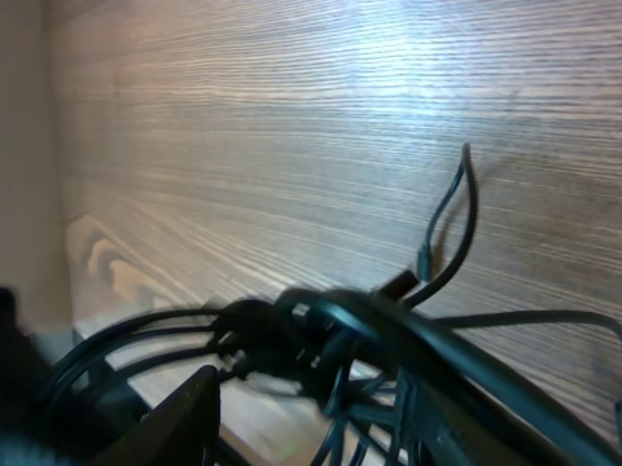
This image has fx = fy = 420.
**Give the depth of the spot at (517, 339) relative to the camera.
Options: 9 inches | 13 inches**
9 inches

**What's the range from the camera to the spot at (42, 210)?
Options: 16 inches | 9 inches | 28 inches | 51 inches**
28 inches

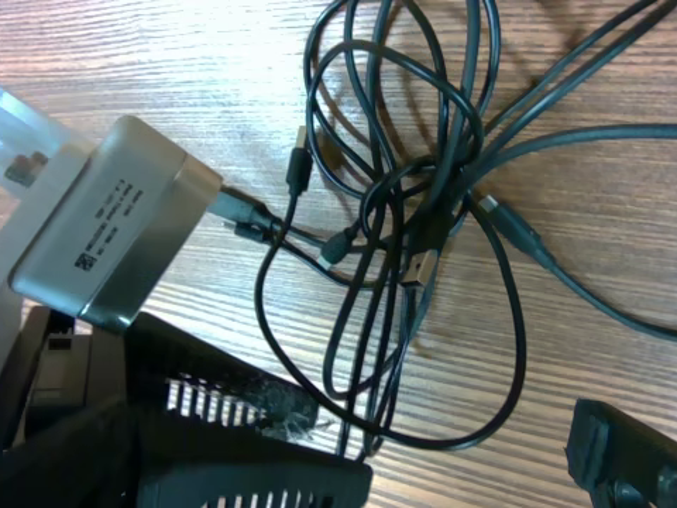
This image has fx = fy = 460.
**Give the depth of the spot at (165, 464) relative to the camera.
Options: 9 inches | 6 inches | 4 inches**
4 inches

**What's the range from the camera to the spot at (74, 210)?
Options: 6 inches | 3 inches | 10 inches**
3 inches

